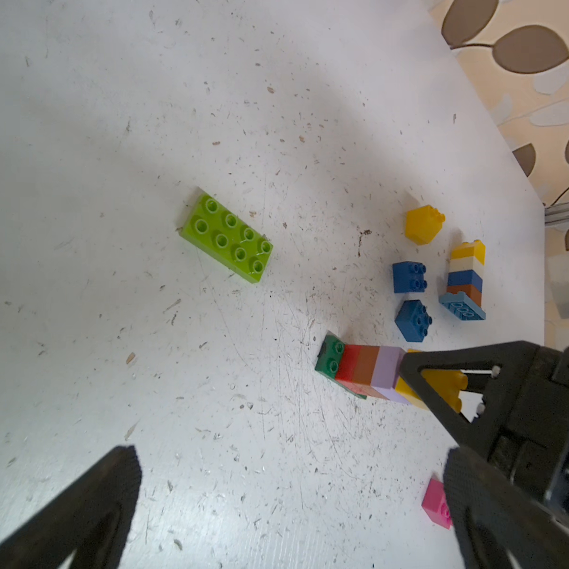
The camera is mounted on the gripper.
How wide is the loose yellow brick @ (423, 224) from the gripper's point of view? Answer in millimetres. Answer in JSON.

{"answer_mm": 42}

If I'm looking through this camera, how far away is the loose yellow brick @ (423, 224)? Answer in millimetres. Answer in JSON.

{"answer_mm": 365}

